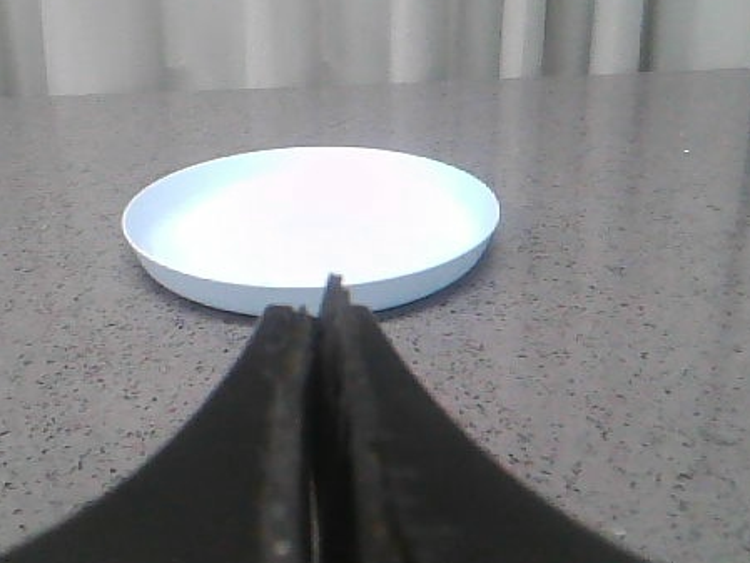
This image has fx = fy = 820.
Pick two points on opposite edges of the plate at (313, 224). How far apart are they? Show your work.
Real size ≈ 17.4 cm
Opposite edges: (124, 235), (498, 225)
Apparent size = √((498 - 124)² + (235 - 225)²) = 374 px
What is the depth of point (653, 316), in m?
0.333
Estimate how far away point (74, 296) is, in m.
0.365
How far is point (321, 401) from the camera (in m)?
0.107
